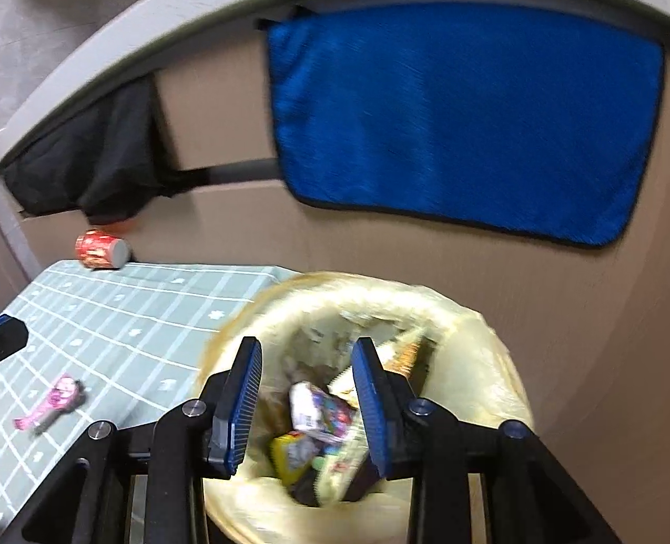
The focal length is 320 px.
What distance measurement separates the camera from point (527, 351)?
0.359 metres

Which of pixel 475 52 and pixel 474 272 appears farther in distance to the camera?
pixel 474 272

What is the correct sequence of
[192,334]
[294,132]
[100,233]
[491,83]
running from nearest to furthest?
[491,83] → [294,132] → [192,334] → [100,233]

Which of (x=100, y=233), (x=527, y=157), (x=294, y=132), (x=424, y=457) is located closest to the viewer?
(x=424, y=457)

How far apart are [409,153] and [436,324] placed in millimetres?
144

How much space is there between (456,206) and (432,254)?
62 millimetres

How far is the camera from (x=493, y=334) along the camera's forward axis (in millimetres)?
226

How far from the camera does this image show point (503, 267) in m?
0.303

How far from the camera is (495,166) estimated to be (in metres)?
0.242

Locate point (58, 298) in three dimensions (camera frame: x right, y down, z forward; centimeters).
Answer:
(-47.5, 5.2, 40.8)

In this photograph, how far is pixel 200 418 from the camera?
2.76 inches

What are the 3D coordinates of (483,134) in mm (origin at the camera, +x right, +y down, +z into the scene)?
(123, -110, 228)

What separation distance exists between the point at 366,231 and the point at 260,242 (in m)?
0.130

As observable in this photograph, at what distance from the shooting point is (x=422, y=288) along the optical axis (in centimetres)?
28.7

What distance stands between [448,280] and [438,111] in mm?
176

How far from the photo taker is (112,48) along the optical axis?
22.7 centimetres

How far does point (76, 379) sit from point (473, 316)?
0.410 m

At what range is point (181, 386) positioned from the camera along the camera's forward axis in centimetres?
25.5

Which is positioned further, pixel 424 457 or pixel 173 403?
pixel 173 403

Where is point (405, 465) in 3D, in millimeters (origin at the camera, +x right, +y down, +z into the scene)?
(18, 46, 66)

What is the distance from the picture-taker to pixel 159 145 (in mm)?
310

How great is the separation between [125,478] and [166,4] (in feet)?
1.135

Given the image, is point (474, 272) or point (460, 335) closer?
point (460, 335)
